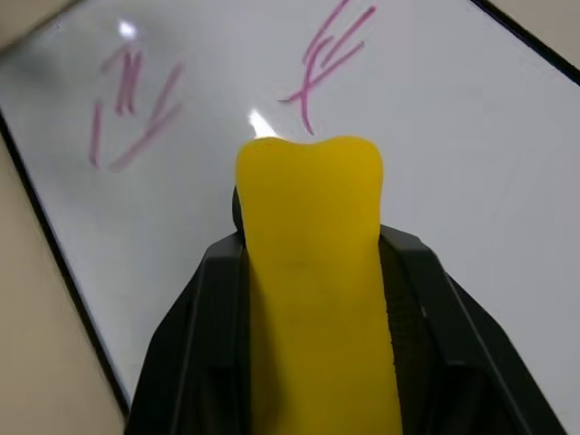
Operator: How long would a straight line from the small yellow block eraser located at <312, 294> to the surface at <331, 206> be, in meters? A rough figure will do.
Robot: Close to 0.02 meters.
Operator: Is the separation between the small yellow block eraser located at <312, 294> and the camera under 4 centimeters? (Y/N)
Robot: N
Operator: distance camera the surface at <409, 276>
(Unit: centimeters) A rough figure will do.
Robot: Roughly 8 centimeters from the viewpoint.
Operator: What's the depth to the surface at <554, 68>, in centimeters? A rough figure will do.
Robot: About 17 centimeters from the camera.
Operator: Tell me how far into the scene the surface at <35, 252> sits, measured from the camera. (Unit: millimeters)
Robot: It's about 173 millimeters away.
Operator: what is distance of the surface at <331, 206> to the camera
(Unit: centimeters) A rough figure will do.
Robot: About 9 centimeters from the camera.
